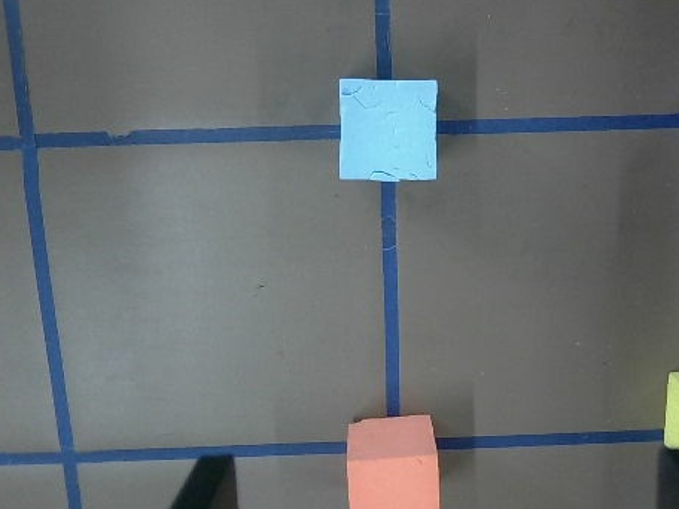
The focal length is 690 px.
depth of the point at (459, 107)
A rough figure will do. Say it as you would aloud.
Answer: four hundred sixty-two millimetres
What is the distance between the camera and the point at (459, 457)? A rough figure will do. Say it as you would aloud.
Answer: five hundred thirty-two millimetres
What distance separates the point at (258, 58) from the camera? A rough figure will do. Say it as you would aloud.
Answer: four hundred sixty-one millimetres
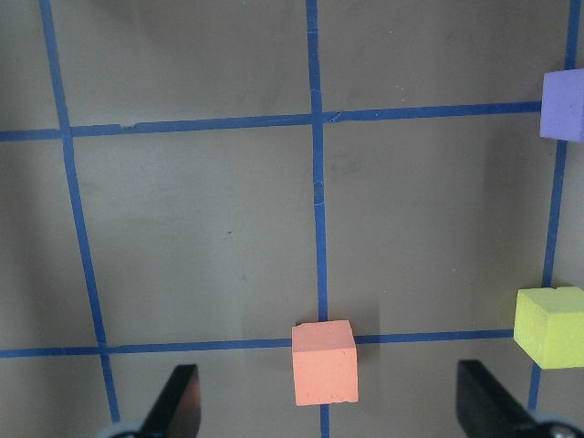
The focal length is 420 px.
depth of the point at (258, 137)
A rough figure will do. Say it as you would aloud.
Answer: four hundred eleven millimetres
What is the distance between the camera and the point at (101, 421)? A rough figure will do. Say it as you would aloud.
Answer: four hundred ninety-four millimetres
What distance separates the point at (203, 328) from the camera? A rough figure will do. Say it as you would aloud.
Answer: four hundred sixty-two millimetres
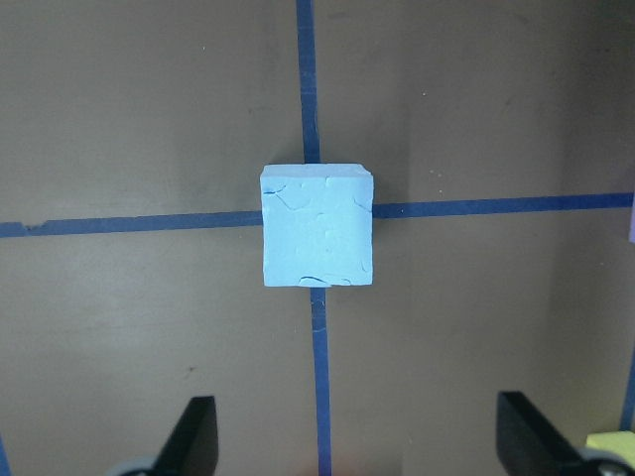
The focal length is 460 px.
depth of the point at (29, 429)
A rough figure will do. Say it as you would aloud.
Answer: three hundred thirty-eight millimetres
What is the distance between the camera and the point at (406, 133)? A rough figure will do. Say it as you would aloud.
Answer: two hundred ninety millimetres
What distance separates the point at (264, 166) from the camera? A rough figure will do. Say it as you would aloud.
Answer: two hundred ninety millimetres
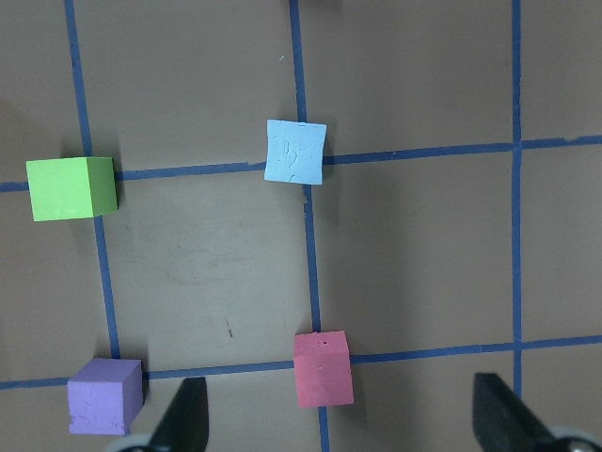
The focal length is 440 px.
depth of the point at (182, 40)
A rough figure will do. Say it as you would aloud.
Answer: four hundred seventy millimetres
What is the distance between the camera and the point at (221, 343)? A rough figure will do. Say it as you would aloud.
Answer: five hundred twenty millimetres
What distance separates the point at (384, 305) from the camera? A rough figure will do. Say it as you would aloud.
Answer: five hundred seventeen millimetres
